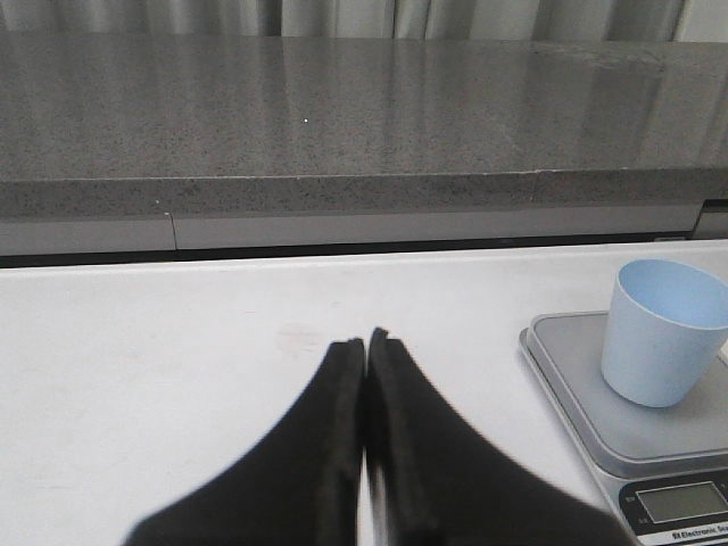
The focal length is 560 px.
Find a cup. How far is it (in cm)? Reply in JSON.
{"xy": [666, 332], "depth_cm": 34.5}
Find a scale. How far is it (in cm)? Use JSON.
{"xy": [655, 461], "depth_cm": 35.6}
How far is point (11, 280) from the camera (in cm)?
54.1
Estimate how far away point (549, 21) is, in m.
1.17
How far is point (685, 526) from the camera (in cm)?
33.7
